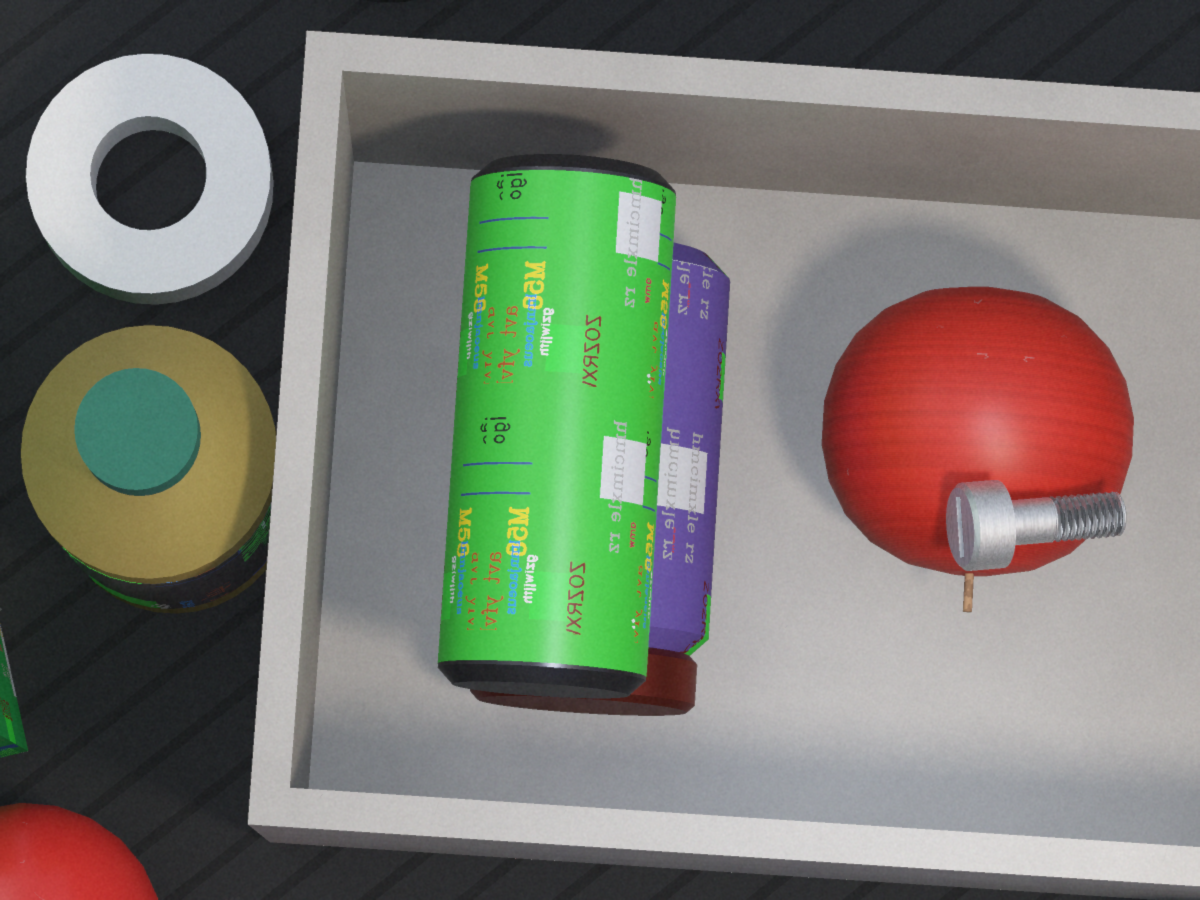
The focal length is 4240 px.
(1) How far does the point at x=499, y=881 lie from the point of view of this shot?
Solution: 116.4 centimetres
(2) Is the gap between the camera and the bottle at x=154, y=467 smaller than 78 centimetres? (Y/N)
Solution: N
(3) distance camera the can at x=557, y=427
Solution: 105.9 centimetres
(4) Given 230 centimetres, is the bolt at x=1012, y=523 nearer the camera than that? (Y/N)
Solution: Y
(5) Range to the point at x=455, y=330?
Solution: 118.0 centimetres
